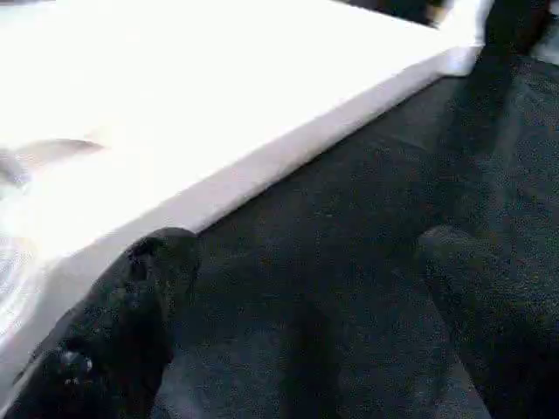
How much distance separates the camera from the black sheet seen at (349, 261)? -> 181 mm
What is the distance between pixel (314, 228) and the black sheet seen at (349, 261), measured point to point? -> 28 mm
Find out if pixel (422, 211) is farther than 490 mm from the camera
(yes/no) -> No
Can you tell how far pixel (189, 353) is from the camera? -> 138 mm
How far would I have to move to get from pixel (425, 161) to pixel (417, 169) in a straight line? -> 14 mm
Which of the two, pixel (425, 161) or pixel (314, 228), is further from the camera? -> Pixel (425, 161)
